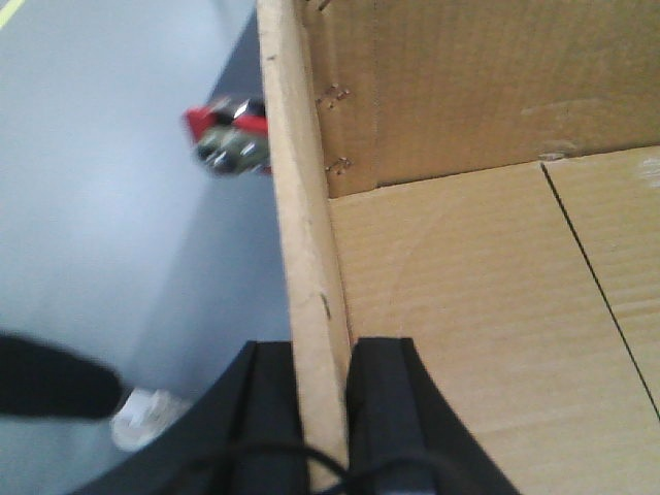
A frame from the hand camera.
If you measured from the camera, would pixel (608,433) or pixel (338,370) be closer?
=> pixel (338,370)
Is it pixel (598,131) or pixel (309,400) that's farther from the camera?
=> pixel (598,131)
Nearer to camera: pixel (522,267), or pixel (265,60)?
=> pixel (265,60)
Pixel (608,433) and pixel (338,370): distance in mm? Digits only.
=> 224
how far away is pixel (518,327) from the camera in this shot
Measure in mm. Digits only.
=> 283
